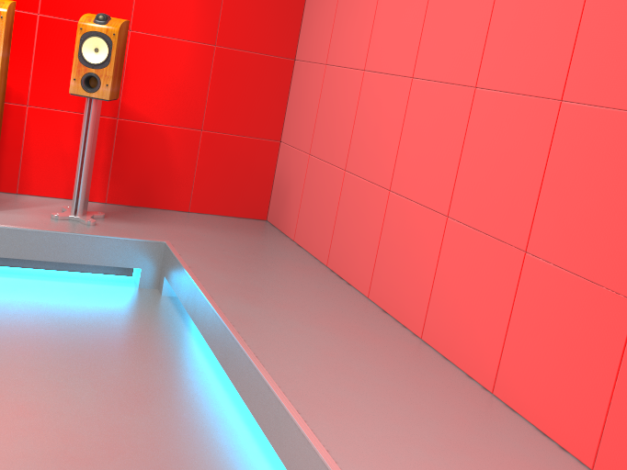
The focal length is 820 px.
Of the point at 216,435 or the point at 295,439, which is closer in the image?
the point at 295,439

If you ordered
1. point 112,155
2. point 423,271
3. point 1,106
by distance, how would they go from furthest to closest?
point 112,155 → point 1,106 → point 423,271

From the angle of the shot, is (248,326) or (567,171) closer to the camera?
(567,171)

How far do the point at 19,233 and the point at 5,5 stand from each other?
43.0 inches

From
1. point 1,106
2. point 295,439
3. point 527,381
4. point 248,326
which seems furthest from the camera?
point 1,106

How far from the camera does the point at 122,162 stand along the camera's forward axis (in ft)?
15.3

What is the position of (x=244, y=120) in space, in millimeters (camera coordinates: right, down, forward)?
(-416, -685, 4848)

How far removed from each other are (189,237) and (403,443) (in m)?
2.21

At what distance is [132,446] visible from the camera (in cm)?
249

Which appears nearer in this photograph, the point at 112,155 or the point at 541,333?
the point at 541,333

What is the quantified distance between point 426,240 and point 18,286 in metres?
1.88

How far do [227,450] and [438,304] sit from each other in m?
1.04

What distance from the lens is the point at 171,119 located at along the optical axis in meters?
4.69

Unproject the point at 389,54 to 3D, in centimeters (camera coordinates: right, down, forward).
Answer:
(35, -83, 374)

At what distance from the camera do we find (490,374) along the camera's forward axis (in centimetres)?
284

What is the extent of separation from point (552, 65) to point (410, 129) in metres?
0.90

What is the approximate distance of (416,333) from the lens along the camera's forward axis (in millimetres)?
3301

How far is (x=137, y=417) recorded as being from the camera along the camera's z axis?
2.68m

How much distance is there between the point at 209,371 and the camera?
318cm

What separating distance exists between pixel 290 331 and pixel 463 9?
142 centimetres

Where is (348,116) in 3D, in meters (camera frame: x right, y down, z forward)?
(0.18, -0.60, 4.09)

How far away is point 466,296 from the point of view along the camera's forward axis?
301 centimetres

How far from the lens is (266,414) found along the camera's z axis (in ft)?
8.27
